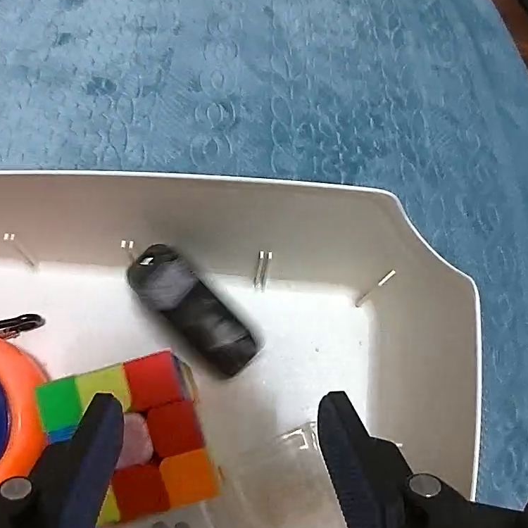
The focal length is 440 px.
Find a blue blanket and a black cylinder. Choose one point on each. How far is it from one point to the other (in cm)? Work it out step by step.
Blue blanket: pixel (215, 60), depth ≈ 25.8 cm
Black cylinder: pixel (190, 310), depth ≈ 17.5 cm
Offset across the image ≈ 16.0 cm
Depth offset = 25.8 - 17.5 = 8.3 cm
Straight-line distance = √(offset across the image² + depth offset²) = √(16.0² + 8.3²) = 18.0 cm
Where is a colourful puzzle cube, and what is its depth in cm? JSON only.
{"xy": [160, 426], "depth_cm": 14.1}
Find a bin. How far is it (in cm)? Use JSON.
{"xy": [440, 300], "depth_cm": 14.1}
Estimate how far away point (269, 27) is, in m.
0.269
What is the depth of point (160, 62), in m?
0.258
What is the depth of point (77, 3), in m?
0.283
